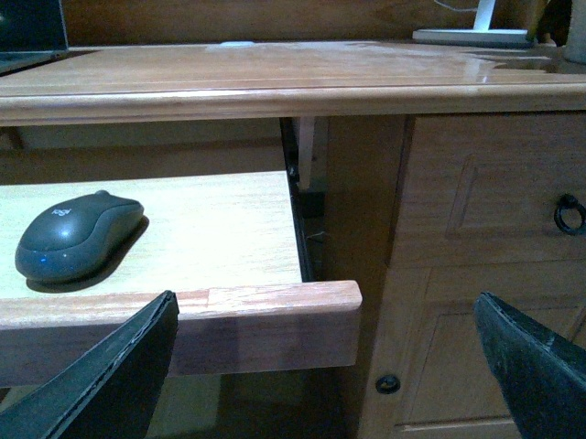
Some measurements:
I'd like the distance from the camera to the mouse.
Approx. 214 mm.

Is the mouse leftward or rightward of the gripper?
Left.

